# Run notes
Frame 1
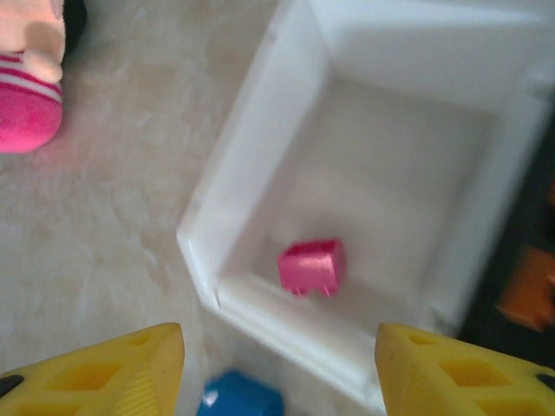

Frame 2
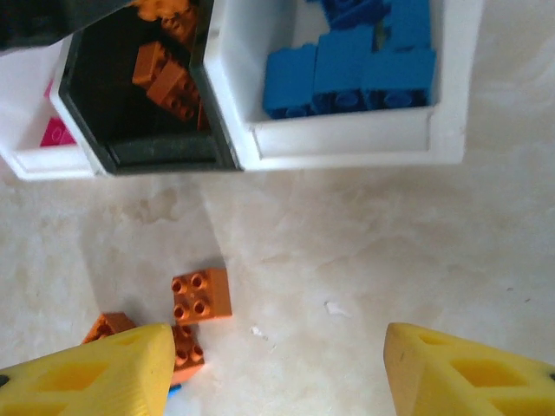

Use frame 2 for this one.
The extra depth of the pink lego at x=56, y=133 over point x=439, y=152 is 155mm.
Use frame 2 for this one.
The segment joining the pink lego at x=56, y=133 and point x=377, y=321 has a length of 320mm.
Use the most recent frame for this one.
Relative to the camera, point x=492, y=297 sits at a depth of 166mm.
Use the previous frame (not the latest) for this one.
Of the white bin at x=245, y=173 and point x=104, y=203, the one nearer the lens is the white bin at x=245, y=173.
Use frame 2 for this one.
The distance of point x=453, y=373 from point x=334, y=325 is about 135mm.
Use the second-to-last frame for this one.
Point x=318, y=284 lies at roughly 179mm from the camera.
